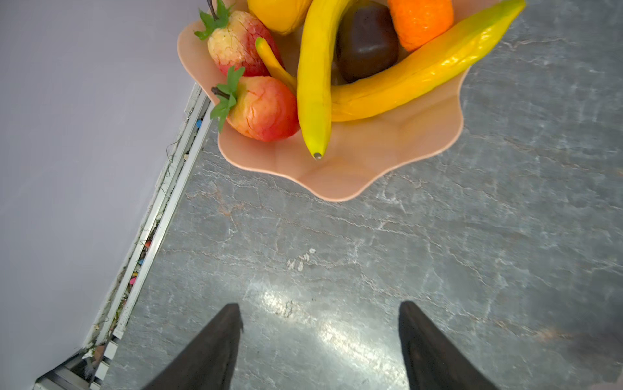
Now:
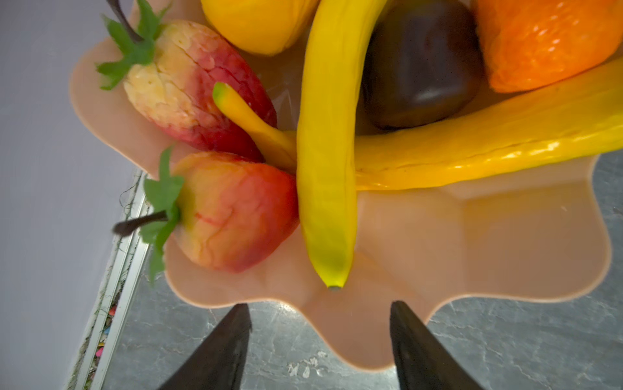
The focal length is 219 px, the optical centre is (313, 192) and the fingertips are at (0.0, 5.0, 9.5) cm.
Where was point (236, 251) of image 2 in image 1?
[265, 115]
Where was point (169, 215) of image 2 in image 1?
[231, 97]
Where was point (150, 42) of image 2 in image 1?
[224, 18]
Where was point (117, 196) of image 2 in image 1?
[165, 147]
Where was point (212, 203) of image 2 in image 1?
[255, 86]
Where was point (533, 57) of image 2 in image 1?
[411, 23]
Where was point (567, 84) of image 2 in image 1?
[434, 40]
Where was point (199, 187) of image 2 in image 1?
[247, 81]
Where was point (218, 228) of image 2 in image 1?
[258, 97]
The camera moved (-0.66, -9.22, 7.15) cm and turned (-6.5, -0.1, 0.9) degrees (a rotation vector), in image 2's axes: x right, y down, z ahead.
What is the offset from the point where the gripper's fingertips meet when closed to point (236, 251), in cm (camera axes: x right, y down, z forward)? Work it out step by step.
Match in image 1: (265, 115)
Lens distortion: small
With the camera's turn undone = (265, 115) rotated by (6.5, 0.1, -0.9) degrees = (262, 87)
Disparity in y = 87 − 251 = -164 px
Pixels from centre = 87 − 192 = -105 px
Depth = (focal length × move down − pixels from centre × move ahead) ÷ disparity = (219 × (-9.22) − (-105) × 7.15) ÷ (-164) = (-2019.18 − (-750.75)) ÷ (-164) = -1268.43 ÷ (-164) = 7.7 cm
Right of the camera = (x − centre x) × depth ÷ focal length = (236 − 313) × 7.7 ÷ 219 = -2.7 cm
Down from the camera = (y − centre y) × depth ÷ focal length = (251 − 192) × 7.7 ÷ 219 = 2.1 cm
Offset = (right, down, depth) − fingertips = (-2.7, 2.1, 7.7) − (0.0, 5.0, 9.5) = (-2.7, -2.9, -1.8) cm
If I closed now, would that point be between the fingertips? no
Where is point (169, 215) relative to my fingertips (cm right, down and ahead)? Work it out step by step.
Match in image 1: (231, 97)
Lens distortion: small, but non-square pixels can throw off triangulation
Estimated depth ≈ 8.1 cm
Right of the camera = (x − centre x) × depth ÷ focal length = (169 − 313) × 8.1 ÷ 219 = -5.3 cm
Down from the camera = (y − centre y) × depth ÷ focal length = (215 − 192) × 8.1 ÷ 219 = 0.9 cm
Offset = (right, down, depth) − fingertips = (-5.3, 0.9, 8.1) − (0.0, 5.0, 9.5) = (-5.3, -4.1, -1.4) cm
If I closed now, would that point be between the fingertips? no
